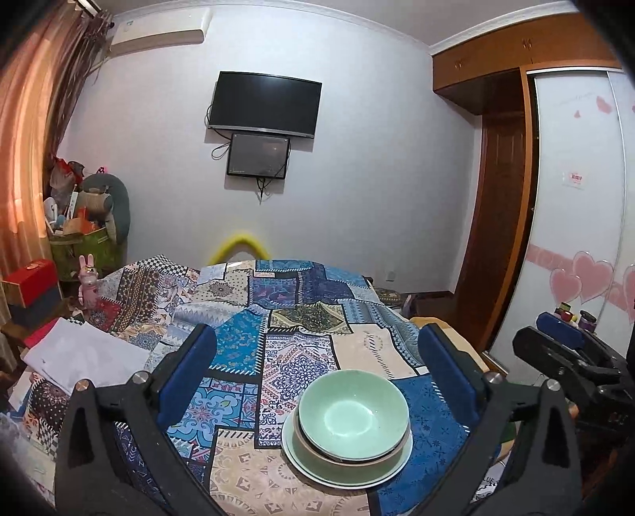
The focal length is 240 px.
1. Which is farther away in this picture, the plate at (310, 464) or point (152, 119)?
point (152, 119)
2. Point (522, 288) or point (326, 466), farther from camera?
point (522, 288)
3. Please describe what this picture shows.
The picture shows a room viewed from between two dark gripper jaws, with dishes stacked on a cloth-covered surface, a screen mounted on the far wall, curtains on the left and a wardrobe on the right.
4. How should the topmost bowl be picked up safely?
It should be grasped gently by the rim and lifted straight upward.
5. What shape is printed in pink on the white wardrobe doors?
Hearts
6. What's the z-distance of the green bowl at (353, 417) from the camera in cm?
29.8
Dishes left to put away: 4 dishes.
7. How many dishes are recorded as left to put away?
There are 4 dishes left to put away.
